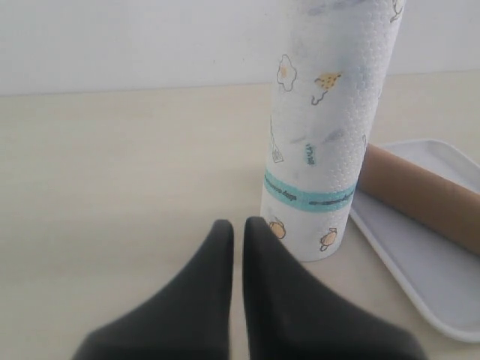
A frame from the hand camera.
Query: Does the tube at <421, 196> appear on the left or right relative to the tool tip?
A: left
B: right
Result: B: right
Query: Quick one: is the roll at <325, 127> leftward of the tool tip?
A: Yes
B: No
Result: B: No
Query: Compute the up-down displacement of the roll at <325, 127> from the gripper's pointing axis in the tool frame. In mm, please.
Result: Up by 3 millimeters
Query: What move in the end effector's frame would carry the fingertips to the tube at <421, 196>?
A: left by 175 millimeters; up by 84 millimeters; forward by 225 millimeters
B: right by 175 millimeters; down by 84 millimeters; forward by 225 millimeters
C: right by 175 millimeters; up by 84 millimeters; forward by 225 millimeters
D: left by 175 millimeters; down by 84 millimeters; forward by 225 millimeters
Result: B: right by 175 millimeters; down by 84 millimeters; forward by 225 millimeters
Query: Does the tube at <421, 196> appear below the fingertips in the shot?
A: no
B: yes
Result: A: no
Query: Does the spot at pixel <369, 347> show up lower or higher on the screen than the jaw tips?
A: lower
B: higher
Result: A: lower
